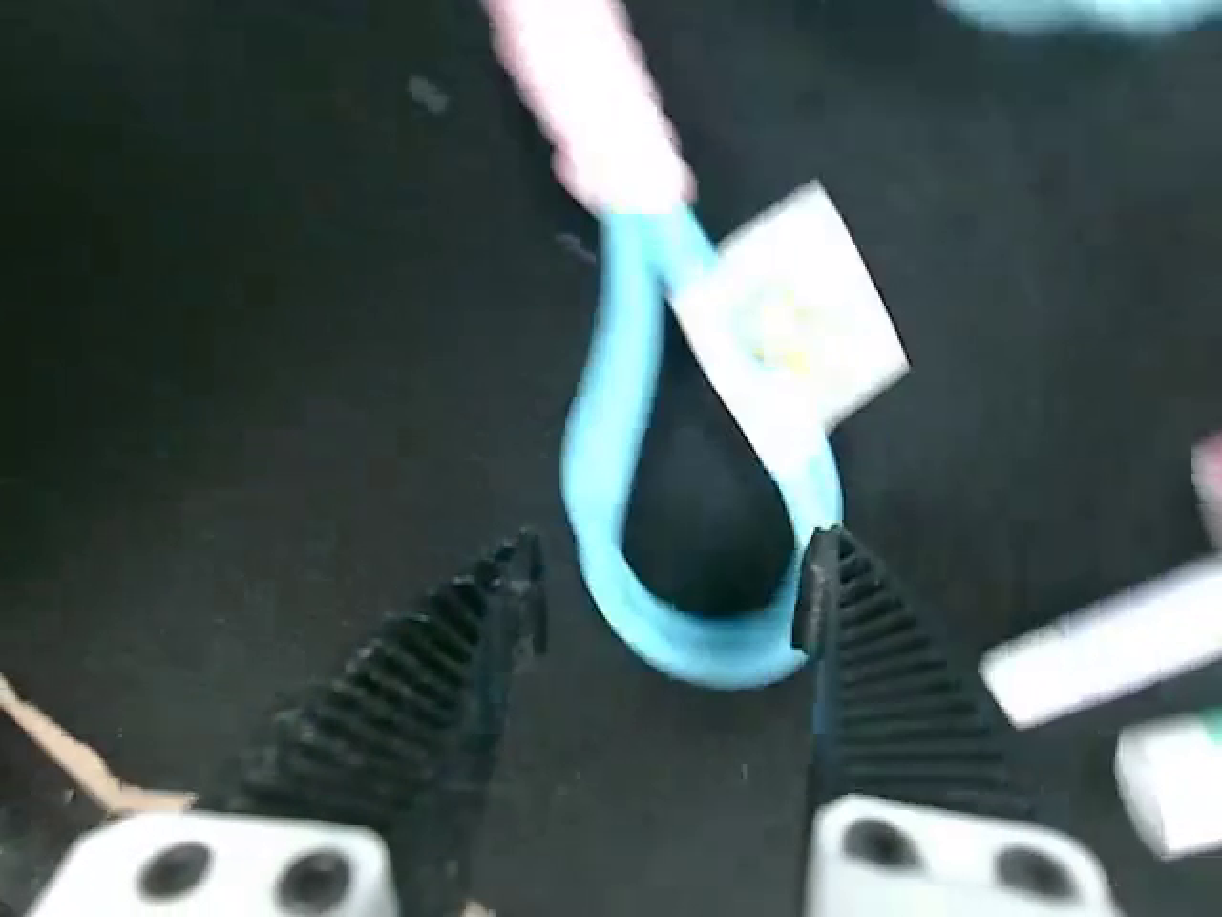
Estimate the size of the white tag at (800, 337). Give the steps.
True span ~ 3.8 cm
Edge pixels: (733, 233), (850, 414)
Span in the image = sqrt((850 - 733)**2 + (414 - 233)**2) = 216 px
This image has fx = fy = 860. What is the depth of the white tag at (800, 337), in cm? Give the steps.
Distance = focal length * true span / span in the image = 860 * 3.8 / 216 = 15.1 cm
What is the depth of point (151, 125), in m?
0.136
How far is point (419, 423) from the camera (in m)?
0.154
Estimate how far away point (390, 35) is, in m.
0.128
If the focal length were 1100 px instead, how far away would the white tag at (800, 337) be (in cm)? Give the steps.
Distance = focal length * true span / span in the image = 1100 * 3.8 / 216 = 19.4 cm
